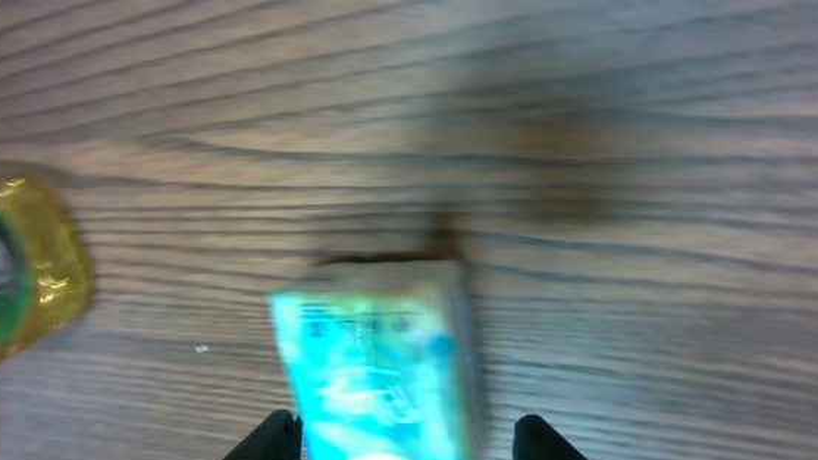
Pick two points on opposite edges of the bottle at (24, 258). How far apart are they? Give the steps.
Actual size ≈ 6.2 cm
Edges: (24, 177), (24, 347)
Size in pixels = 347 - 177 = 170 px
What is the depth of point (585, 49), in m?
0.12
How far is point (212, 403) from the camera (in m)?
0.18
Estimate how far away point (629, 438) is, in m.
0.15
